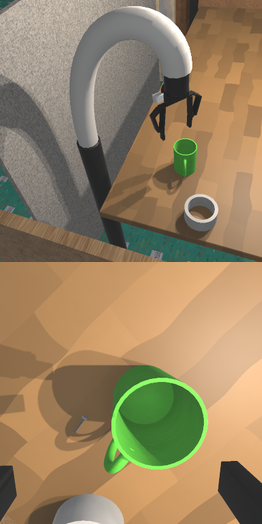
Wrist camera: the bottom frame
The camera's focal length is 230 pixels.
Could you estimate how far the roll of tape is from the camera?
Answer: Depth: 26.8 cm.
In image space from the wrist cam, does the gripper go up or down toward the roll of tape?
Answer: Shift down, then it points at the roll of tape.
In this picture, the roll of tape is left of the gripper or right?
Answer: Left, no doubt.
